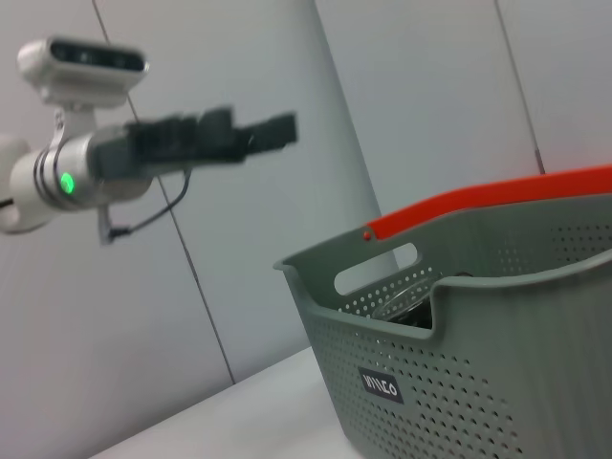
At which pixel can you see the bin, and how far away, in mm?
[459,383], 347 mm

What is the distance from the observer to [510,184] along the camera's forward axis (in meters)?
0.607

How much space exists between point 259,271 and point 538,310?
670 millimetres

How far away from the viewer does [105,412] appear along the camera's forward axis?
818 mm

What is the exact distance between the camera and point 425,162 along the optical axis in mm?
781

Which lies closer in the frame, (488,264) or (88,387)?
(488,264)

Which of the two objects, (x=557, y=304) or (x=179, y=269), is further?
(x=179, y=269)

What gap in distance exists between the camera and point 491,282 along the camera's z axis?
0.941 ft

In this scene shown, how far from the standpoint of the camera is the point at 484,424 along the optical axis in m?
0.341

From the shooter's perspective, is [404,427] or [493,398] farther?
[404,427]

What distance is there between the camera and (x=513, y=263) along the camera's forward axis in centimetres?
62.5

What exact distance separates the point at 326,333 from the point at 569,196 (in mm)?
264

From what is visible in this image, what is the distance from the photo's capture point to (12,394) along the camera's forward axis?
2.522 ft

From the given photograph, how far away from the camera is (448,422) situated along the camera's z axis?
1.217 ft

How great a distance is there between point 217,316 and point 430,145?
41.0 cm

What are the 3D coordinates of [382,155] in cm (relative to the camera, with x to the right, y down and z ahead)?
(10.9, -11.6, 88.4)

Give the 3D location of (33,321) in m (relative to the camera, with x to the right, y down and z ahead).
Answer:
(-0.372, 0.121, 0.782)

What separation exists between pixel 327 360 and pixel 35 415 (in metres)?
0.479
